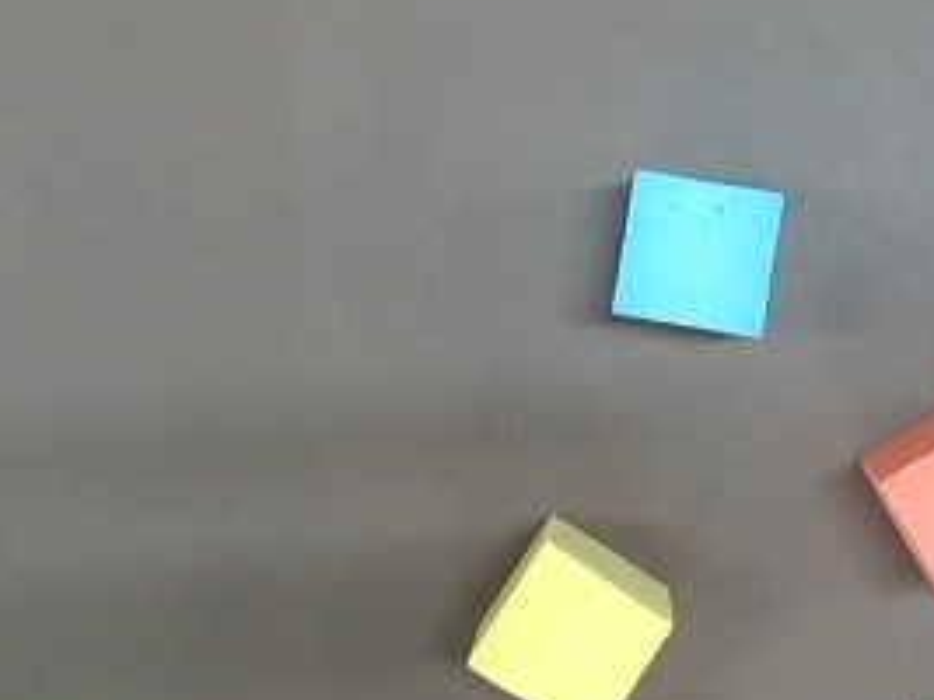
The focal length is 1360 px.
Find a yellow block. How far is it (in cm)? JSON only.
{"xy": [578, 621], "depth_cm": 54.3}
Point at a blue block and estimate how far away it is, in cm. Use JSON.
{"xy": [697, 264], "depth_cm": 54.4}
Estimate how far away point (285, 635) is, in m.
0.61
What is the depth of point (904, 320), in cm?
60.0
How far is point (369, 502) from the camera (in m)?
0.60
